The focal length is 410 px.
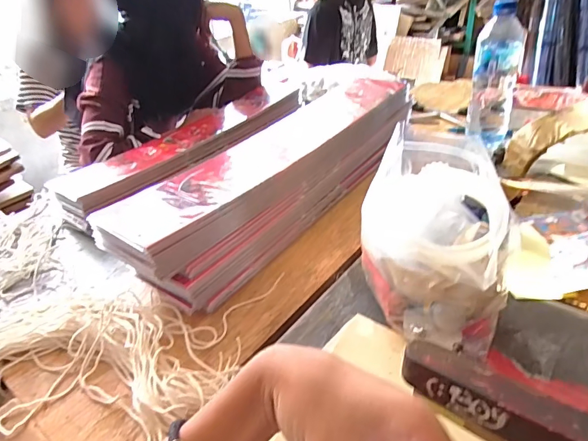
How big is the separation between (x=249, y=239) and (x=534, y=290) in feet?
1.006

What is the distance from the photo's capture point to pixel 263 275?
0.494m

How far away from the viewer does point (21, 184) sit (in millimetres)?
1328

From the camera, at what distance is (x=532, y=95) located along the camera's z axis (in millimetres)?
917

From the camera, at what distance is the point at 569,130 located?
1.793 ft

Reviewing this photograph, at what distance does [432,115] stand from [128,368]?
761 mm

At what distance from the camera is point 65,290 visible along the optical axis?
519 millimetres

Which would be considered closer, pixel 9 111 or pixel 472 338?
pixel 472 338

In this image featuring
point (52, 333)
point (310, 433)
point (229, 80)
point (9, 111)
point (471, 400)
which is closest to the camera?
point (310, 433)

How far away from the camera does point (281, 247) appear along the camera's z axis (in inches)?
20.91

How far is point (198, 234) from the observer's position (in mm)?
429

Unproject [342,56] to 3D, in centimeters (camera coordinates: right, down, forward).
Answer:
(20.2, -69.1, 175.0)

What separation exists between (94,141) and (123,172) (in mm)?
119

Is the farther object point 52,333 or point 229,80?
point 229,80

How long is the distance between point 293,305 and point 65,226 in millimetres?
431

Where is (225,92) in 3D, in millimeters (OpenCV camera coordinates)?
(-173, -320, 1020)

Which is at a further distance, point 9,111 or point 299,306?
point 9,111

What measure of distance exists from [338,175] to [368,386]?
0.417m

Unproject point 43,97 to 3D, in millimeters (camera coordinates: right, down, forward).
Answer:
(-880, -431, 1393)

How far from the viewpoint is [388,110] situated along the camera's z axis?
2.300 ft

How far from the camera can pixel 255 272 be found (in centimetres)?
49.3

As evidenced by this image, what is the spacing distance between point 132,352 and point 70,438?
0.270ft

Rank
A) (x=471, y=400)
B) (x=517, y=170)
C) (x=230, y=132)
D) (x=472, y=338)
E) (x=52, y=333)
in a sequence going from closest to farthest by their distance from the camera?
(x=471, y=400) → (x=472, y=338) → (x=52, y=333) → (x=517, y=170) → (x=230, y=132)
